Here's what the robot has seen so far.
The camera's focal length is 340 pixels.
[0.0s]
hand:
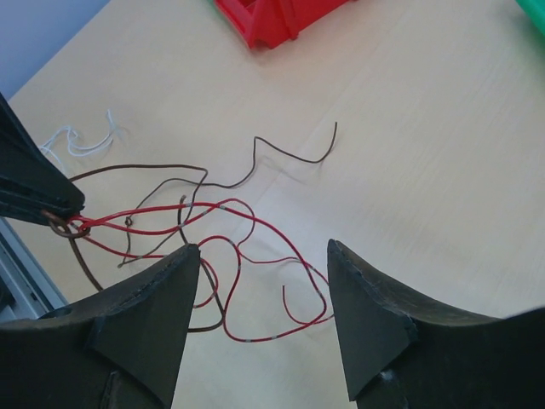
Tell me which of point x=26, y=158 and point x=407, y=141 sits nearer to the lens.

point x=26, y=158

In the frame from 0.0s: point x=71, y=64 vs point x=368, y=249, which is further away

point x=71, y=64

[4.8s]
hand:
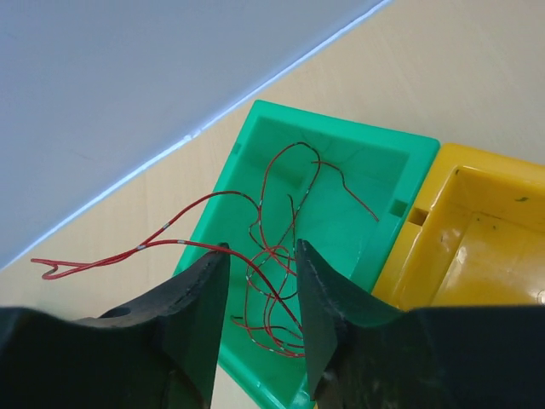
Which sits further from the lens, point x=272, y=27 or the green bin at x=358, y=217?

point x=272, y=27

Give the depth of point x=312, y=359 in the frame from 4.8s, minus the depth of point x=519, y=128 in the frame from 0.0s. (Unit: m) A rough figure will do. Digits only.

-0.18

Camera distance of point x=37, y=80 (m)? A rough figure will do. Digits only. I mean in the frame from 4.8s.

0.30

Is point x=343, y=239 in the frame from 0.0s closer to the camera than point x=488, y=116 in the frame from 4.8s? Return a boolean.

False

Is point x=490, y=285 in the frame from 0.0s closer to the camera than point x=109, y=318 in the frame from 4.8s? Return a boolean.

False

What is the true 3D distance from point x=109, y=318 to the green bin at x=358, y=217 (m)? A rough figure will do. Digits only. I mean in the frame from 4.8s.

0.19

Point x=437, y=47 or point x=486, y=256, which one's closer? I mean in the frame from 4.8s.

point x=486, y=256

